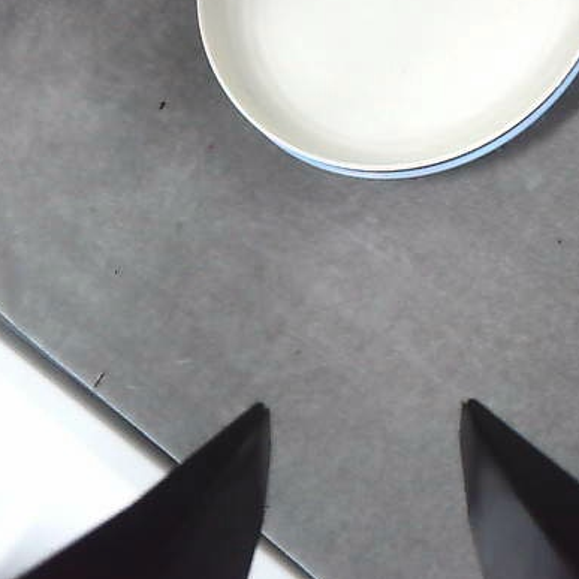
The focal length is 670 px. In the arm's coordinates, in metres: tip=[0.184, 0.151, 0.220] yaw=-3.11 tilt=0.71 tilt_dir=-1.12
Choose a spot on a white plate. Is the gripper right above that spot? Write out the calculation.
White plate: pixel (385, 39)
Going straight down, the gripper lands at: (500, 439)
Error right in the image ≈ -0.049 m
Error up in the image ≈ 0.201 m
Image right, in the arm's axes = (cos(yaw), sin(yaw)) = (cos(-3.11), sin(-3.11)) = (-1.000, -0.032)
Image up, in the arm's axes = (-sin(yaw), cos(yaw)) = (0.032, -1.000)
Move = error right × image right + error up × image up = -0.049 × (-1.000, -0.032) + 0.201 × (0.032, -1.000) = (0.055, -0.199) m
Goal = tip + move = (0.184, 0.151) + (0.055, -0.199) = (0.239, -0.048) m
Length of the move = √(0.055² + (-0.199)²) = 0.206 m
Lined up (within 0.02 m)? 0.206 ≥ 0.02, so no
